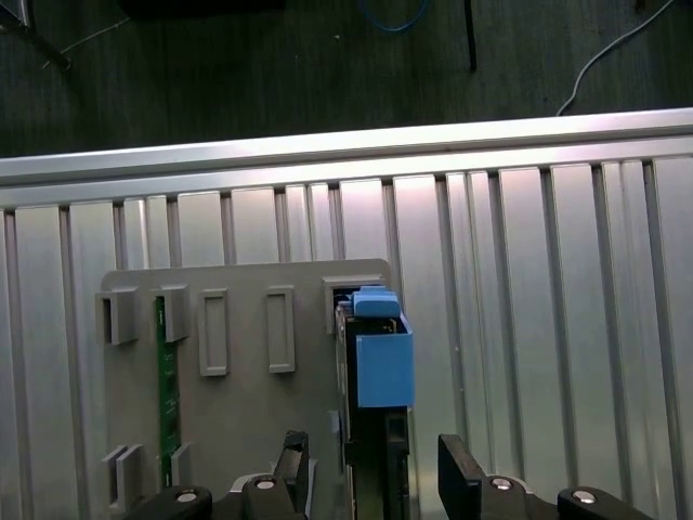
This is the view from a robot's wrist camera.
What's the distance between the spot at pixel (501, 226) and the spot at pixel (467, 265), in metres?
Just about 0.040 metres.
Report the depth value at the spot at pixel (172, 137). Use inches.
Estimated at 44.9 inches.
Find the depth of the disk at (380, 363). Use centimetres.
About 15.4 centimetres.
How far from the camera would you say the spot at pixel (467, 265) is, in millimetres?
317 millimetres.
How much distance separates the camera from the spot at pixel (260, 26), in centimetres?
The depth is 115.7 centimetres.
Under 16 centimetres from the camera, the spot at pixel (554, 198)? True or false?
false
